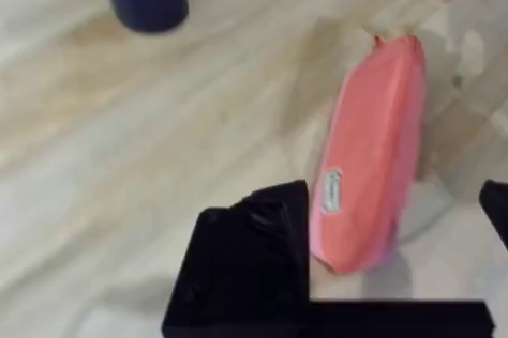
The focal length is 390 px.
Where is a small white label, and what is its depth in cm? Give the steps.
Position in the image: (332, 177)
Opposite edges: (332, 171), (332, 213)
Size in the image = 213 - 171 = 42 px
Physical size ≈ 3.8 cm
Distance from the camera = focal length · physical size / size in the image = 390 · 3.8 / 42 = 35.3 cm
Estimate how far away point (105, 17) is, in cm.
40.0
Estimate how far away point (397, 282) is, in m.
0.357
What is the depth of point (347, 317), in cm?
10.8
